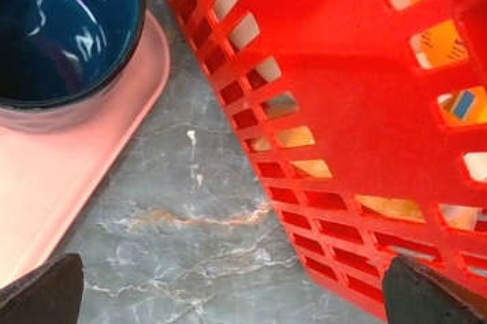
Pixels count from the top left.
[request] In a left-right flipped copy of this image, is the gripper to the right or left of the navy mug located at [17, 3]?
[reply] left
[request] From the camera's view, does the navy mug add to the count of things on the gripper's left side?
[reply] yes
